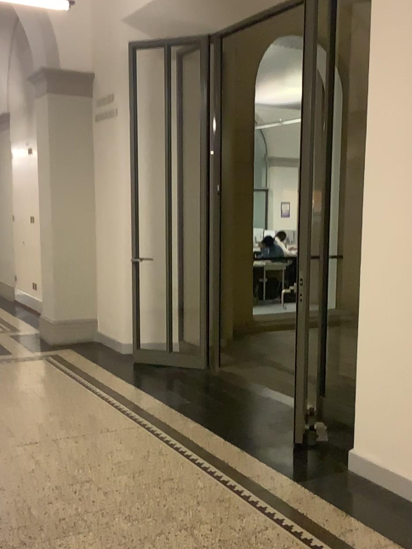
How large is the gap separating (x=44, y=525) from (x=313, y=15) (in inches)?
130

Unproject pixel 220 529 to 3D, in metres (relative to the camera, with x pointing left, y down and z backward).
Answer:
(-0.07, 1.24, -3.40)

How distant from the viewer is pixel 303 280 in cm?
444

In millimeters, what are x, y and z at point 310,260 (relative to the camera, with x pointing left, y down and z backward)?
(-657, -86, -4435)

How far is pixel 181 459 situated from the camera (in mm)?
4358

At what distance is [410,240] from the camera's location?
3714 mm

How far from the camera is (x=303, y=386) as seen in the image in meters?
4.51

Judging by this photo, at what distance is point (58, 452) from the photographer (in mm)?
4446

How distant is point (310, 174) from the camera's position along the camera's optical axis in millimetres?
4415

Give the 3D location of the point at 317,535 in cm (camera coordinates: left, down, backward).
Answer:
(-53, 126, -333)

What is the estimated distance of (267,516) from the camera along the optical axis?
3546mm

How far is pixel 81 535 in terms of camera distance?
3.33 metres

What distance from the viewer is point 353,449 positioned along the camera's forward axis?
4196 millimetres
